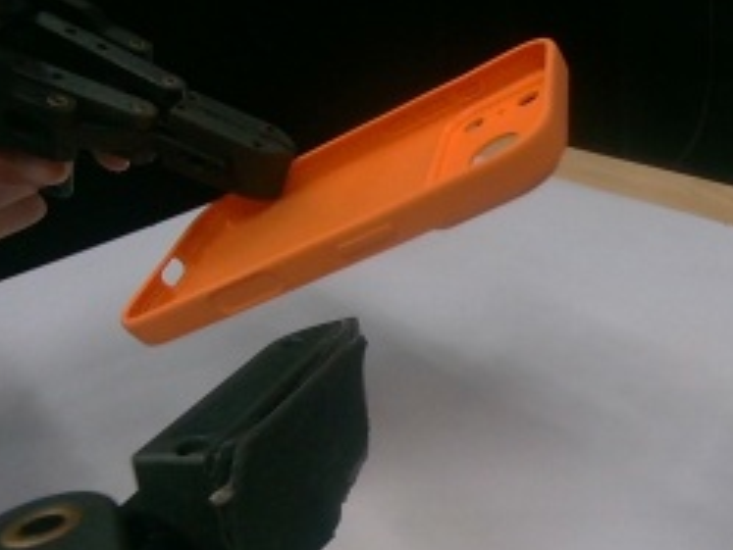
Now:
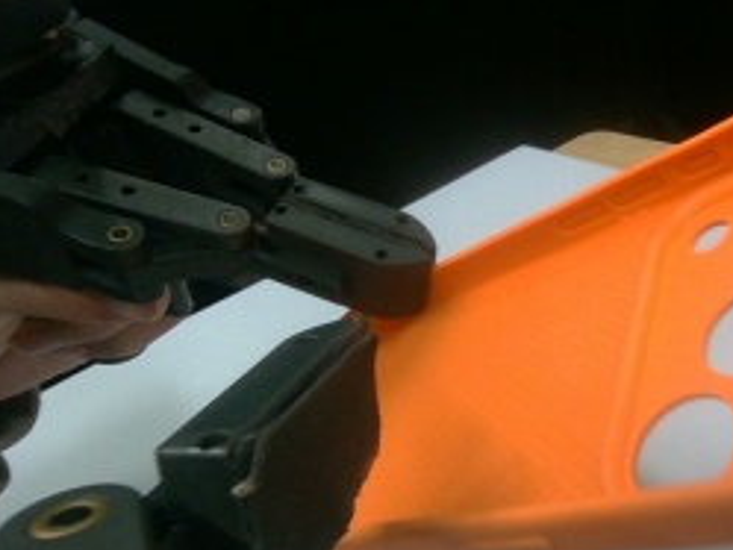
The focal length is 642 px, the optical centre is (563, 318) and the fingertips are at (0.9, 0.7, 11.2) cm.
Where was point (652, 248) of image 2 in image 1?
[442, 136]
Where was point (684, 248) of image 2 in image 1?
[460, 133]
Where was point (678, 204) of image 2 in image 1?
[458, 113]
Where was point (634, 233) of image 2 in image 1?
[433, 130]
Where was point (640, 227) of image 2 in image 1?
[437, 127]
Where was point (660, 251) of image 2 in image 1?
[447, 136]
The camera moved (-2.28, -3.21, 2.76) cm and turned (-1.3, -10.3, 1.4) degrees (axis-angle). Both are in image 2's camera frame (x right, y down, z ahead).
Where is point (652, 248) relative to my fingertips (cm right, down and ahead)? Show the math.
Match in image 1: (442, 136)
Lens distortion: small
With the camera's turn undone = (442, 136) rotated by (1.3, 10.3, -1.4) degrees = (554, 125)
Parallax in y = 125 - 248 = -123 px
Pixels from centre = 125 - 318 = -193 px
Depth = (focal length * move down - pixels from centre * move ahead) / parallax = (642 * (-3.21) - (-193) * 2.76) / (-123) = (-2060.82 - (-532.68)) / (-123) = -1528.14 / (-123) = 12.4 cm
Right of the camera = (x - centre x) * depth / focal length = (652 - 563) * 12.4 / 642 = 1.7 cm
Down from the camera = (y - centre y) * depth / focal length = (248 - 318) * 12.4 / 642 = -1.4 cm
From the fingertips = (right, down, depth) - fingertips = (1.7, -1.4, 12.4) - (0.9, 0.7, 11.2) = (0.8, -2.1, 1.2) cm
Between the fingers? no
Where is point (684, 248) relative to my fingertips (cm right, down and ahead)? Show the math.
Match in image 1: (460, 133)
Lens distortion: small
With the camera's turn undone = (460, 133) rotated by (1.3, 10.3, -1.4) degrees = (571, 121)
Parallax in y = 121 - 248 = -127 px
Pixels from centre = 121 - 318 = -197 px
Depth = (focal length * move down - pixels from centre * move ahead) / parallax = (642 * (-3.21) - (-197) * 2.76) / (-127) = (-2060.82 - (-543.72)) / (-127) = -1517.1 / (-127) = 11.9 cm
Right of the camera = (x - centre x) * depth / focal length = (684 - 563) * 11.9 / 642 = 2.2 cm
Down from the camera = (y - centre y) * depth / focal length = (248 - 318) * 11.9 / 642 = -1.3 cm
From the fingertips = (right, down, depth) - fingertips = (2.2, -1.3, 11.9) - (0.9, 0.7, 11.2) = (1.3, -2.0, 0.7) cm
Between the fingers? maybe
